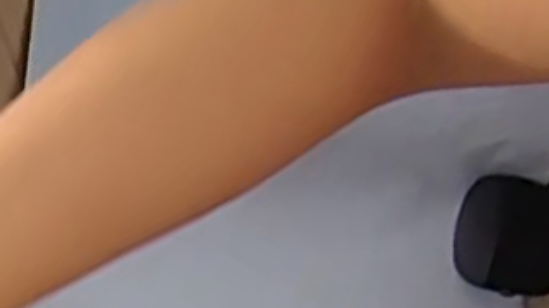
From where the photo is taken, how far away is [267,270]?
1.877 ft

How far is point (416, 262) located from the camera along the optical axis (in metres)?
0.572

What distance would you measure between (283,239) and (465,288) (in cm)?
9.7

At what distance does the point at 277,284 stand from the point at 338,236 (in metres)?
0.041

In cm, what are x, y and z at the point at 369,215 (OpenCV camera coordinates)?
(5.0, 3.2, 56.8)

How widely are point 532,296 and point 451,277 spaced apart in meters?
0.042

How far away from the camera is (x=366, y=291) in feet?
1.878

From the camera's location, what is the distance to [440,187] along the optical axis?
56.3 centimetres

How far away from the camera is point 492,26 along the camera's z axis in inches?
12.52

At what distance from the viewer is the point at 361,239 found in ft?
1.872

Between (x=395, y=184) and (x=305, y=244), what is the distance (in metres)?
0.057

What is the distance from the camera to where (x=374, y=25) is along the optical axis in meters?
0.314

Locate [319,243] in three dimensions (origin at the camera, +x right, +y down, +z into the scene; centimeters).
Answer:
(2.4, 4.7, 57.1)

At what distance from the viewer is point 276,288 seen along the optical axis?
22.54 inches

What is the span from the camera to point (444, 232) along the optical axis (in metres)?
0.569

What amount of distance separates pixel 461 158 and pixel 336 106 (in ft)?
0.772

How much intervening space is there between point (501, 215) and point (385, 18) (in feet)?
0.869

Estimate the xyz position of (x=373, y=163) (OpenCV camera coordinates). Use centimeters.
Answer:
(5.1, 0.5, 55.8)
